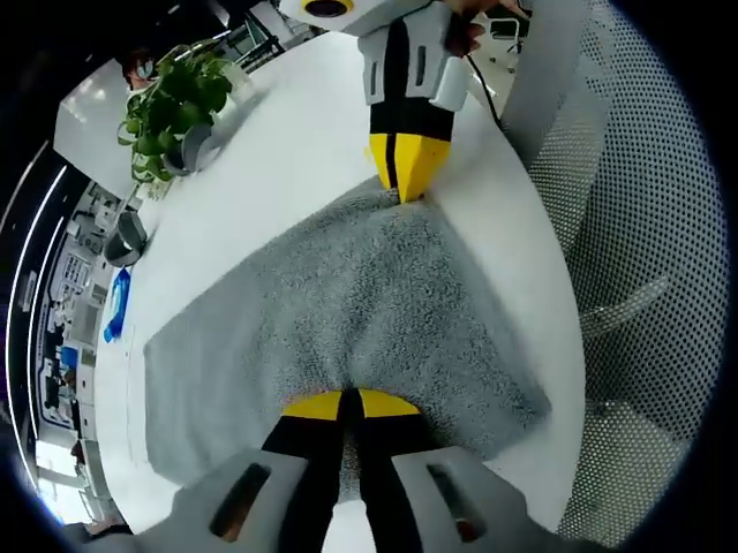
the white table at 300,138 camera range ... 25.5 cm
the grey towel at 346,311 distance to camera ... 12.3 cm
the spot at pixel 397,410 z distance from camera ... 8.5 cm
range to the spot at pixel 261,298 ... 15.1 cm
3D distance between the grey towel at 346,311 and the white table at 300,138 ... 23.9 cm
